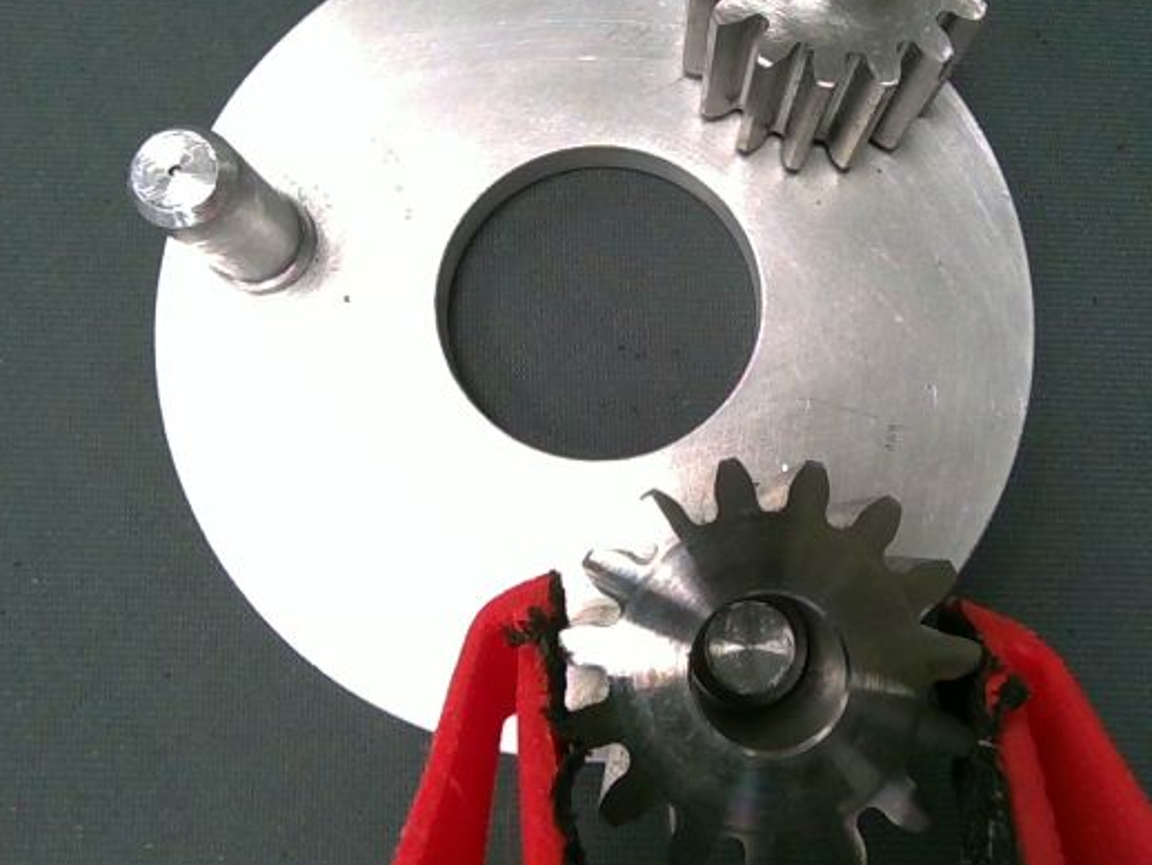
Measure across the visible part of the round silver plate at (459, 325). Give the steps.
Physical size ≈ 12.9 cm
Opposite edges: (166, 417), (992, 159)
Size in pixels = √((992 − 166)² + (417 − 159)²) = 865 px
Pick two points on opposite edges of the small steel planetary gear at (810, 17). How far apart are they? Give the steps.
Physical size ≈ 3.9 cm
Opposite edges: (688, 17), (984, 17)
Size in pixels = 984 − 688 = 296 px
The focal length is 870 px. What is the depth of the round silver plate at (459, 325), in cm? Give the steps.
Depth = focal length × physical size ÷ size in pixels = 870 × 12.9 ÷ 865 = 13.0 cm
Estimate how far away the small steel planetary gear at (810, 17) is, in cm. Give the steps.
Depth = focal length × physical size ÷ size in pixels = 870 × 3.9 ÷ 296 = 11.5 cm
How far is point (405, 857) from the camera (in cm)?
6.6
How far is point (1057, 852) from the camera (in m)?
0.068
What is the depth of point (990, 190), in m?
0.133
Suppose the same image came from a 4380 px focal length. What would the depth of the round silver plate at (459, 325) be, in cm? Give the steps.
Depth = focal length × physical size ÷ size in pixels = 4380 × 12.9 ÷ 865 = 65.3 cm
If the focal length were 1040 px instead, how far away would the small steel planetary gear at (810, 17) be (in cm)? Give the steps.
Depth = focal length × physical size ÷ size in pixels = 1040 × 3.9 ÷ 296 = 13.7 cm
